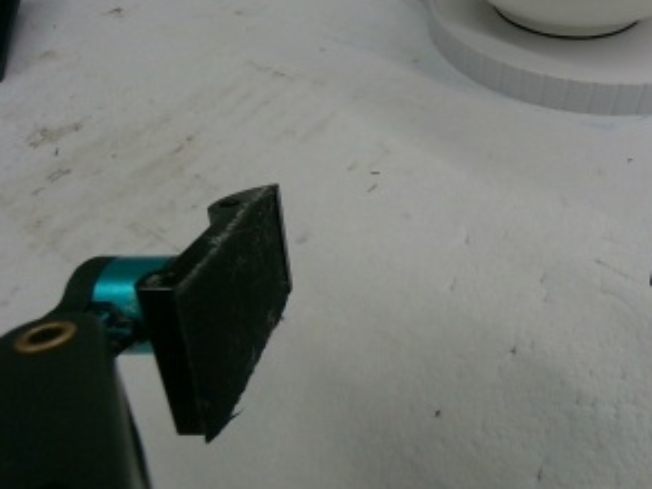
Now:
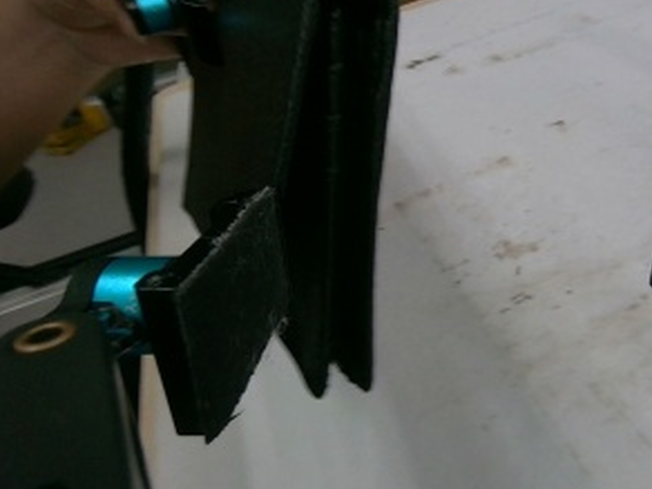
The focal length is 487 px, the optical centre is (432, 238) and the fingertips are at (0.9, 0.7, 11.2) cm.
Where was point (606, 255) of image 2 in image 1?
[156, 114]
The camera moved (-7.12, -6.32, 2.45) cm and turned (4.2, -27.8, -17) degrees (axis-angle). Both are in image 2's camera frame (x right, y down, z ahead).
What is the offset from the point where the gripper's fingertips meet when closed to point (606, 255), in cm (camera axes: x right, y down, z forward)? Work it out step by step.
Same point in image 1: (156, 114)
Lens distortion: small
Corrected for the turn = (156, 114) rotated by (-4.2, 27.8, 17) degrees = (452, 131)
Shift in x = 452 − 606 = -154 px
Pixels from centre = 452 − 432 = 20 px
Depth = (focal length × move right − pixels from centre × move ahead) / shift = (487 × (-7.12) − 20 × 2.45) / (-154) = (-3467.44 − 49) / (-154) = -3516.44 / (-154) = 22.8 cm
Right of the camera = (x − centre x) × depth / focal length = (606 − 432) × 22.8 / 487 = 8.1 cm
Down from the camera = (y − centre y) × depth / focal length = (255 − 238) × 22.8 / 487 = 0.8 cm
Offset = (right, down, depth) − fingertips = (8.1, 0.8, 22.8) − (0.9, 0.7, 11.2) = (7.2, 0.1, 11.6) cm
Between the fingers? no
